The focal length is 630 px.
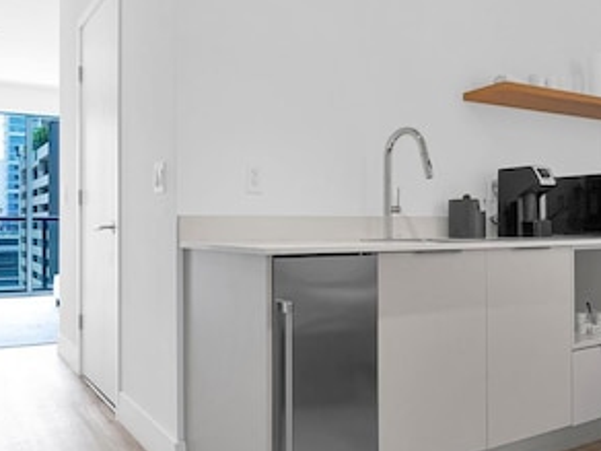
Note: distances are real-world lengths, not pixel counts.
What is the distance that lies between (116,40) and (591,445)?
2662mm

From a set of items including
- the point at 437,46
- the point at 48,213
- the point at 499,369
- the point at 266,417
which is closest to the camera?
the point at 266,417

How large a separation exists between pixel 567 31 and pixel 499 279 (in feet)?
6.16

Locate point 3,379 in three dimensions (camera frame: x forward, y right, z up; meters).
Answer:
(3.51, -1.71, -0.88)

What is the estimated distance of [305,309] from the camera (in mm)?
1699

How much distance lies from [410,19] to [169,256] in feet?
4.81

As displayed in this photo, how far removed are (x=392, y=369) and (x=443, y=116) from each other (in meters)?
1.37

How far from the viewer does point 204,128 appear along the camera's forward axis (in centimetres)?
218

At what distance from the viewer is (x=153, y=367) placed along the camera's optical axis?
2.40 meters

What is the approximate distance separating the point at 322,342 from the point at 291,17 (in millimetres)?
1290

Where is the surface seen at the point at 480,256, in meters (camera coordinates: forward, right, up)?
(2.11, 0.59, -0.10)

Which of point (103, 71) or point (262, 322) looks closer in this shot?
point (262, 322)

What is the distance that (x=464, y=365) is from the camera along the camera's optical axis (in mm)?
2082

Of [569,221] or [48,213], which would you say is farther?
[48,213]

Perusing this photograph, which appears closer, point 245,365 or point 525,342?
point 245,365

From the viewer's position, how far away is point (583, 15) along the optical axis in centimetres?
348

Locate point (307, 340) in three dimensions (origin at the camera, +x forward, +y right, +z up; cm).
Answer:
(170, 2, -31)

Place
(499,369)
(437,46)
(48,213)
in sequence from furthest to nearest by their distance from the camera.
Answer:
(48,213) → (437,46) → (499,369)

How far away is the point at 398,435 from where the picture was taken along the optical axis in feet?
6.33

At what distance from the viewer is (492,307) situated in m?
2.15

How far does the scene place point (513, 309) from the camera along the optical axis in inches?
87.2

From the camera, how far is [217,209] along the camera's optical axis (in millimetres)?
2209

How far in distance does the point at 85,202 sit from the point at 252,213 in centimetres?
162
